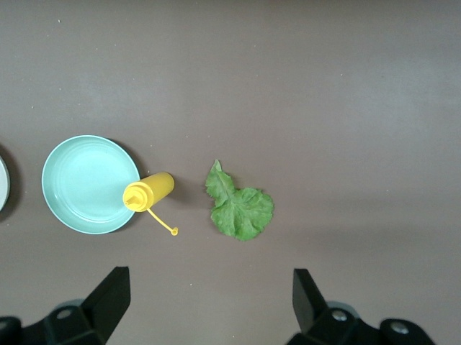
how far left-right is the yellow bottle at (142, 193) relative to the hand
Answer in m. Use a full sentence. The TCP must translate sideways to align with the yellow bottle at (142, 193), by 0.119 metres left.
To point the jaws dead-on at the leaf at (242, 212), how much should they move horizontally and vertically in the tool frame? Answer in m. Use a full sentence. To line the gripper up with the leaf at (242, 212) in its own frame, it should move 0.034 metres right and 0.062 metres down.
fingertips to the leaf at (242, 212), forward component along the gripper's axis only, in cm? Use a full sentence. Counting only the direction the gripper points, the leaf at (242, 212) is ahead of the jaw tips by 38.7 centimetres.
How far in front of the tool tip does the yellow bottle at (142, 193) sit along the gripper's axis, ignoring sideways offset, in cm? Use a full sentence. For the fingertips to be even with the yellow bottle at (142, 193), the arm must advance 25.3 centimetres.
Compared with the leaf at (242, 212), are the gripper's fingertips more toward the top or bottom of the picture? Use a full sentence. The gripper's fingertips are nearer the bottom of the picture than the leaf at (242, 212).
